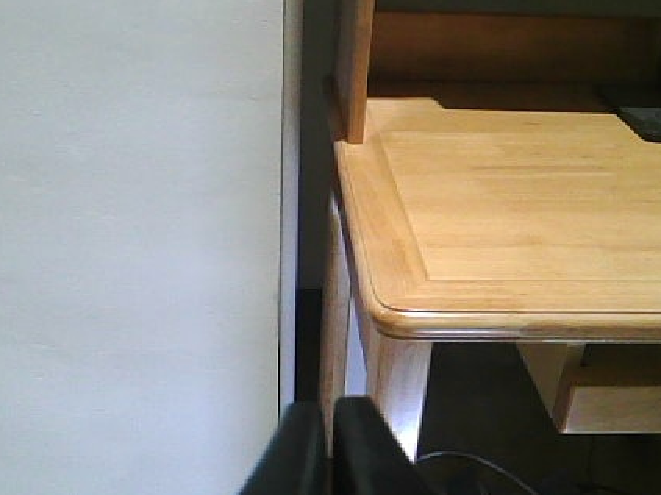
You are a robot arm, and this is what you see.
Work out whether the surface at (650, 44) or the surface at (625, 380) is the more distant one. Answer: the surface at (650, 44)
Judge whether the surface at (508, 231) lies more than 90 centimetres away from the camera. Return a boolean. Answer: false
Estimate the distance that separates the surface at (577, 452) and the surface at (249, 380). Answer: around 81.8 centimetres
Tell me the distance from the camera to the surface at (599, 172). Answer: around 72.2 centimetres
